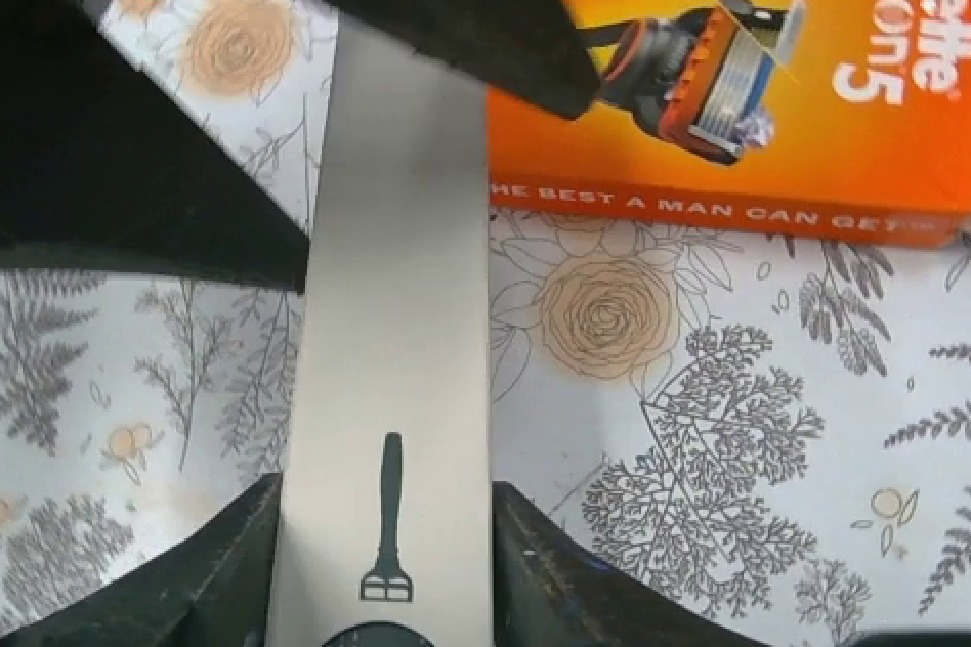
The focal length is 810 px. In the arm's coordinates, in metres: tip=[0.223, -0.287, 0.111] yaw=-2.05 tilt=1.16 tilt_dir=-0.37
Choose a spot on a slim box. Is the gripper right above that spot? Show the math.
Slim box: at (388, 414)
Going straight down, the gripper lands at: (388, 495)
Offset right in the picture ≈ 0.006 m
Offset up in the picture ≈ 0.010 m
Picture right, in the arm's axes = (cos(yaw), sin(yaw)) = (cos(-2.05), sin(-2.05)) = (-0.461, -0.887)
Picture up, in the arm's axes = (-sin(yaw), cos(yaw)) = (0.887, -0.461)
Move = offset right · picture right + offset up · picture up = 0.006 · (-0.461, -0.887) + 0.010 · (0.887, -0.461) = (0.006, -0.010) m
New position = tip + move = (0.223, -0.287) + (0.006, -0.010) = (0.229, -0.297) m
Length of the move = √(0.006² + (-0.010)²) = 0.012 m
Lined up (within 0.02 m)? 0.012 < 0.02, so yes
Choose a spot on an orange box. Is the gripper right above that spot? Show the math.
Orange box: at (740, 84)
Going straight down, the gripper lands at: (388, 495)
Offset right in the picture ≈ 0.084 m
Offset up in the picture ≈ 0.122 m
Picture right, in the arm's axes = (cos(yaw), sin(yaw)) = (cos(-2.05), sin(-2.05)) = (-0.461, -0.887)
Picture up, in the arm's axes = (-sin(yaw), cos(yaw)) = (0.887, -0.461)
Move = offset right · picture right + offset up · picture up = 0.084 · (-0.461, -0.887) + 0.122 · (0.887, -0.461) = (0.069, -0.131) m
New position = tip + move = (0.223, -0.287) + (0.069, -0.131) = (0.292, -0.418) m
Length of the move = √(0.069² + (-0.131)²) = 0.148 m
Lined up (within 0.02 m)? 0.148 ≥ 0.02, so no
